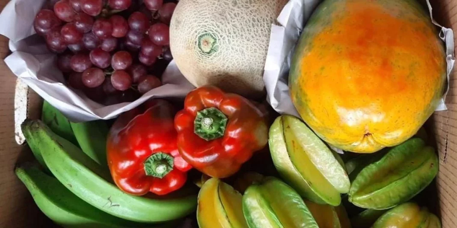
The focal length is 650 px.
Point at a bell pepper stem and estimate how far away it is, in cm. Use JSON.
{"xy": [210, 123], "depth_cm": 57.5}
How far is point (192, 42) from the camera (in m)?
0.581
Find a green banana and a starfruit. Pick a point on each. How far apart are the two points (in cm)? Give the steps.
Green banana: at (99, 185), depth: about 59.8 cm
Starfruit: at (307, 162), depth: about 56.2 cm
Gap across the image: about 18.9 cm
Depth gap = 59.8 - 56.2 = 3.6 cm
Distance = sqrt(gap across the image^2 + depth gap^2) = sqrt(18.9^2 + 3.6^2) = 19.2 cm
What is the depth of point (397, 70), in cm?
50.0
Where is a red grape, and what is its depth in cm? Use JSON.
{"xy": [46, 20], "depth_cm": 62.6}
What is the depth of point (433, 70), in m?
0.512
